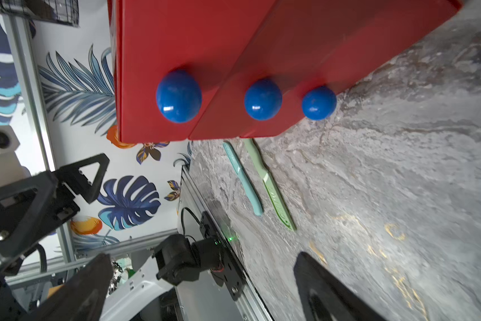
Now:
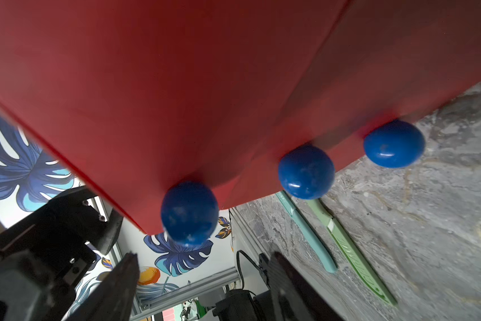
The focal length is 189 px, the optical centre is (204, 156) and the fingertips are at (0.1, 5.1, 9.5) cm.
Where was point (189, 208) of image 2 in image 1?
[182, 90]
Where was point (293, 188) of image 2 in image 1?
[255, 110]
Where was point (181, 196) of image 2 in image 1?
[175, 80]
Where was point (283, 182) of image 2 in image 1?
[248, 107]
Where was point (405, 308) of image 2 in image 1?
[300, 232]
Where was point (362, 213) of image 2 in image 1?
[289, 167]
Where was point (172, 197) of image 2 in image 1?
[169, 79]
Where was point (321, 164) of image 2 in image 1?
[275, 94]
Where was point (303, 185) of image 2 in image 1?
[261, 106]
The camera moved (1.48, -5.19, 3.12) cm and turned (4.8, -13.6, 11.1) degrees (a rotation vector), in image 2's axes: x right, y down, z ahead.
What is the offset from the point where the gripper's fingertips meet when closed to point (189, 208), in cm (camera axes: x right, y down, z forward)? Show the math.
Same point in image 1: (182, 90)
Lens distortion: small, but non-square pixels can throw off triangulation
Depth ≈ 8.7 cm
Right of the camera = (x - centre x) × depth / focal length = (189 - 204) × 8.7 / 189 = -0.7 cm
Down from the camera = (y - centre y) × depth / focal length = (208 - 156) × 8.7 / 189 = 2.4 cm
Offset = (right, down, depth) - fingertips = (-0.7, 2.4, 8.7) - (0.1, 5.1, 9.5) = (-0.8, -2.7, -0.8) cm
Between the fingers? no
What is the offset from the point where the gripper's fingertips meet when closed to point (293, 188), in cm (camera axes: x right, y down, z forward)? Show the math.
Same point in image 1: (255, 110)
Lens distortion: small
With the camera's turn undone = (255, 110) rotated by (-4.8, 13.6, -11.1) degrees = (296, 109)
Disparity in y = 109 - 188 = -79 px
Pixels from centre = 109 - 156 = -47 px
Depth = (focal length × move down - pixels from centre × move ahead) / disparity = (189 × (-5.19) - (-47) × 3.12) / (-79) = (-980.91 - (-146.64)) / (-79) = -834.27 / (-79) = 10.6 cm
Right of the camera = (x - centre x) × depth / focal length = (293 - 204) × 10.6 / 189 = 5.0 cm
Down from the camera = (y - centre y) × depth / focal length = (188 - 156) × 10.6 / 189 = 1.8 cm
Offset = (right, down, depth) - fingertips = (5.0, 1.8, 10.6) - (0.1, 5.1, 9.5) = (4.9, -3.3, 1.1) cm
Between the fingers? no
